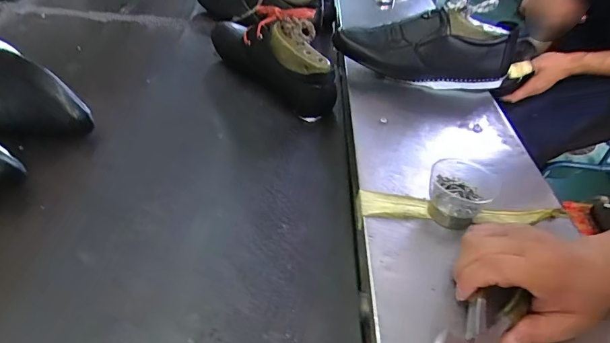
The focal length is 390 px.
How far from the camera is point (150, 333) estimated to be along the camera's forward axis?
337 mm

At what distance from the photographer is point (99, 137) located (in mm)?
505

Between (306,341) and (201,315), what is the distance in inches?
3.75

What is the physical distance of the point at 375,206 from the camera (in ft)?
1.343

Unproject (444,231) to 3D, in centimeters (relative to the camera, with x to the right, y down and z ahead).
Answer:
(14.0, 6.0, 39.6)

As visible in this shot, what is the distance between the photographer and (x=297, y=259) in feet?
1.330

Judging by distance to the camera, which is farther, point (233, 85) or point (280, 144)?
point (233, 85)

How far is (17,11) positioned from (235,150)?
0.612 m

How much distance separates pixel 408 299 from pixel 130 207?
0.300 m

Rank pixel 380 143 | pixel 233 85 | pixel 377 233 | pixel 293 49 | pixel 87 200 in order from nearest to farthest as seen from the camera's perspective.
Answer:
pixel 377 233
pixel 87 200
pixel 380 143
pixel 293 49
pixel 233 85

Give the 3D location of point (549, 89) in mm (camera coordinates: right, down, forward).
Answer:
(504, -170, 812)

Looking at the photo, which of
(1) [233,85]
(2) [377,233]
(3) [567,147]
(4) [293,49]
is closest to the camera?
(2) [377,233]

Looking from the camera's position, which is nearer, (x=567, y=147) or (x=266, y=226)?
(x=266, y=226)

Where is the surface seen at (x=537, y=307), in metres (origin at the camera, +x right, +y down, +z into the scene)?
(0.186, 0.108, 0.315)

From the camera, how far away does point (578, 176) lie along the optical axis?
3.336ft

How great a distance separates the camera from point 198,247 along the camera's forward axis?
403mm

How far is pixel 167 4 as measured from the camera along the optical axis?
1418 mm

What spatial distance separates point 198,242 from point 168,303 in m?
0.071

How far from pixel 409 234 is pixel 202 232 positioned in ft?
0.697

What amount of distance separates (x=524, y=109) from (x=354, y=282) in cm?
64.4

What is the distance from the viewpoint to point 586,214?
2.427 feet

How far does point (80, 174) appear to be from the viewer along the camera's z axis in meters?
0.451

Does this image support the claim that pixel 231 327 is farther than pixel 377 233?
No
